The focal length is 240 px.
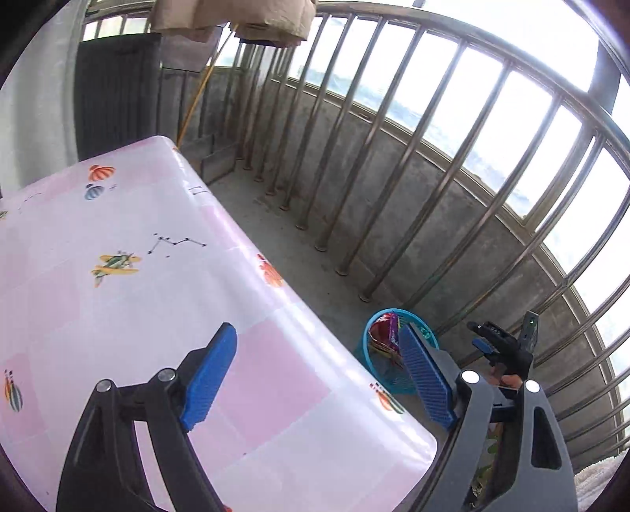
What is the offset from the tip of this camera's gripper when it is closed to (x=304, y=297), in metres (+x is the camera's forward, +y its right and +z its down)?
(0.709, -0.037, 0.076)

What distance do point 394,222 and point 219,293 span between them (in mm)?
744

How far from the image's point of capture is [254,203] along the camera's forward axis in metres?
1.112

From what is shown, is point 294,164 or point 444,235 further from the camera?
point 294,164

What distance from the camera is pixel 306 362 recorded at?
0.213 metres

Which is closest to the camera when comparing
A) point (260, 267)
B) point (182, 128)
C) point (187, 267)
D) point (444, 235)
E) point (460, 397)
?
point (460, 397)

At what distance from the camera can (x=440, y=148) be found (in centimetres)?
58.9

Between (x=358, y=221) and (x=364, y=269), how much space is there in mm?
213

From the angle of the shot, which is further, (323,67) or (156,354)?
(323,67)

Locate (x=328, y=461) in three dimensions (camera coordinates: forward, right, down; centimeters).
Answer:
(15.4, 1.1, 16.4)

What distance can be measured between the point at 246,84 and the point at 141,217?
1.316 meters

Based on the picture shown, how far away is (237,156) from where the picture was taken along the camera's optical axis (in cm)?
133.3

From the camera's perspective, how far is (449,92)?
0.452 m

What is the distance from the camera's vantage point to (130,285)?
20.0cm

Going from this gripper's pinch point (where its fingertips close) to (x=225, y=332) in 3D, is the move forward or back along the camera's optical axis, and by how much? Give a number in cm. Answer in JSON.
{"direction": "back", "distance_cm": 3.1}

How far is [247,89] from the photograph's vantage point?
1.102m

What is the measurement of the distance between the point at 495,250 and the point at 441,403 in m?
0.739

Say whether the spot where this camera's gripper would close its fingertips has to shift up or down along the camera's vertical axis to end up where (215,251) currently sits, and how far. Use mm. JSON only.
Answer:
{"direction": "up", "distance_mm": 52}

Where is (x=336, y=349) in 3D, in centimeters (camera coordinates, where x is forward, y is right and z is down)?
(23.8, 2.2, 8.5)

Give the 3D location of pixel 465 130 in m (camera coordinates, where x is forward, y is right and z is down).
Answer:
(0.478, 0.401, -0.362)

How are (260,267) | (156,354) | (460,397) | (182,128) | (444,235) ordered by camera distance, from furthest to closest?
(182,128), (444,235), (260,267), (156,354), (460,397)

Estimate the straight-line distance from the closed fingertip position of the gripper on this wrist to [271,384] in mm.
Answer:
97

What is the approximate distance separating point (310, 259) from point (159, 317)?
2.603 feet

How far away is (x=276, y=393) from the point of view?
185mm

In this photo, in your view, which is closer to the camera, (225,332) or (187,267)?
(225,332)

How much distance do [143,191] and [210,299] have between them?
23.3 cm

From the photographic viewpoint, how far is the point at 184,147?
1.055 meters
